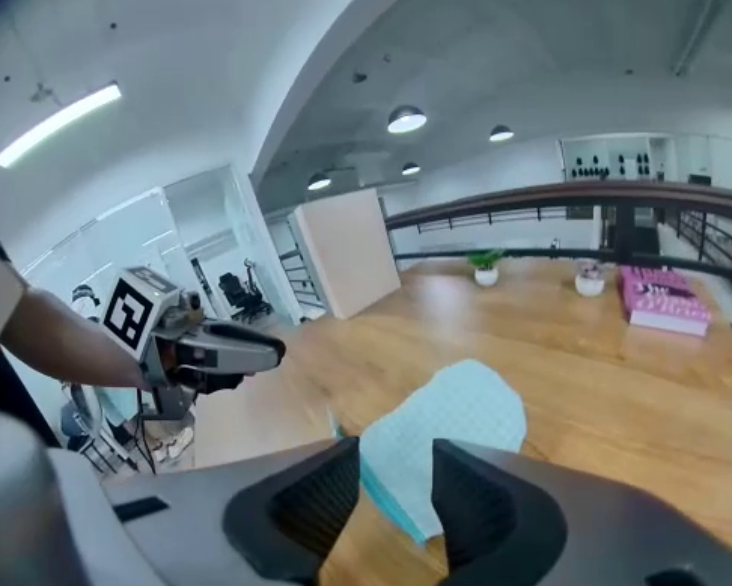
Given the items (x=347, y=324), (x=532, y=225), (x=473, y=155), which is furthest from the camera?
(x=473, y=155)

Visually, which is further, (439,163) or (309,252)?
(439,163)

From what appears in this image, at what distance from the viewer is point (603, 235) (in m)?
3.00

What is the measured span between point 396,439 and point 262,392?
13.05 inches

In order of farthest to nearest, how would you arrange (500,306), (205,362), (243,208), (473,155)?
(473,155) > (243,208) > (500,306) > (205,362)

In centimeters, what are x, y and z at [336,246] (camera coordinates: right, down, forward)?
(-8.0, -12.6, 61.7)

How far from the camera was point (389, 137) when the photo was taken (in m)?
5.17

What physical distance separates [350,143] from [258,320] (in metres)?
4.53

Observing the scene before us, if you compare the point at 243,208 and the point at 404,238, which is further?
the point at 404,238

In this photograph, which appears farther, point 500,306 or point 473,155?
point 473,155

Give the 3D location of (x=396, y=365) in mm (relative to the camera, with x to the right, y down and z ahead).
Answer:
(52, 124, 375)

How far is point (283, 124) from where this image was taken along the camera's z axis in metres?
1.85

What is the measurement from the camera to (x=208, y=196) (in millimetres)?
4020

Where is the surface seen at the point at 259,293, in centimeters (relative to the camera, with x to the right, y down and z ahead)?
(-216.0, -3.3, 453.4)

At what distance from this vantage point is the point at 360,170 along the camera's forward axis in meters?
5.29

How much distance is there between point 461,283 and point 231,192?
11.605 feet

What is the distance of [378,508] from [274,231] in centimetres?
590.9

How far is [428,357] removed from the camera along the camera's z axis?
364 millimetres

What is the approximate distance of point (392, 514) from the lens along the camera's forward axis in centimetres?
15.4

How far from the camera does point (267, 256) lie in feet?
9.63

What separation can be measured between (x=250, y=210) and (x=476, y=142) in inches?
205.47

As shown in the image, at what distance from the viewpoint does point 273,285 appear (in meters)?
3.22

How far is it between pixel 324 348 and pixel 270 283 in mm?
3122
